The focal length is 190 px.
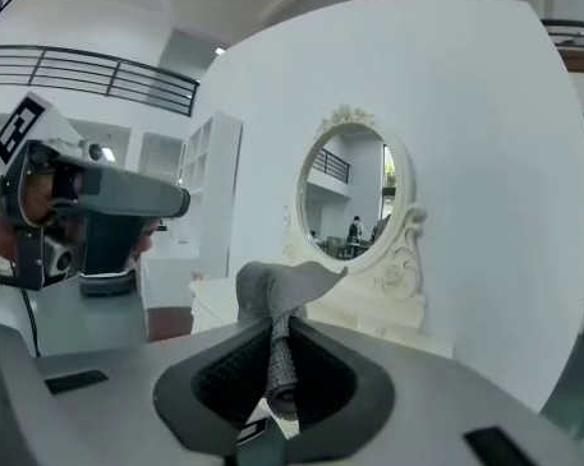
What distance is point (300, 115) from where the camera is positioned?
949 millimetres

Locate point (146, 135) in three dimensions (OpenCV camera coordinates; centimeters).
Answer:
(-236.2, -155.0, 241.5)

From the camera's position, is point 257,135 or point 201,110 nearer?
point 257,135

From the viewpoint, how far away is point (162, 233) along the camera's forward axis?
210.8cm

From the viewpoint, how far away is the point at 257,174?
124.7 cm

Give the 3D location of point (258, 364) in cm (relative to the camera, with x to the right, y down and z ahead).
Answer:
(-1.7, 7.0, 9.2)

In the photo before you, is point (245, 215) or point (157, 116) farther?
point (157, 116)

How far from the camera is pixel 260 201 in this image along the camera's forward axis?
1219 millimetres

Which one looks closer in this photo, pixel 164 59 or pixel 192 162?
pixel 192 162

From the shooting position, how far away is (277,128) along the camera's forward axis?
3.585 ft

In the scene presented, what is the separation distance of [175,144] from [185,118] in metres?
0.514

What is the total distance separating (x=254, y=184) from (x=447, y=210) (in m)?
1.099

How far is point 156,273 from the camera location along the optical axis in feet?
3.634

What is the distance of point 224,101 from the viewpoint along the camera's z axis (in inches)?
69.72

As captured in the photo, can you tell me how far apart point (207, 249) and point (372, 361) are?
1499 mm

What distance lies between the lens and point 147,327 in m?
0.861

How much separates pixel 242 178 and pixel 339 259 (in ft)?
3.300

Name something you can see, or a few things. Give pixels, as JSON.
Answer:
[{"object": "oval mirror", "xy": [353, 197]}, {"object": "cloth", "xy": [280, 285]}]
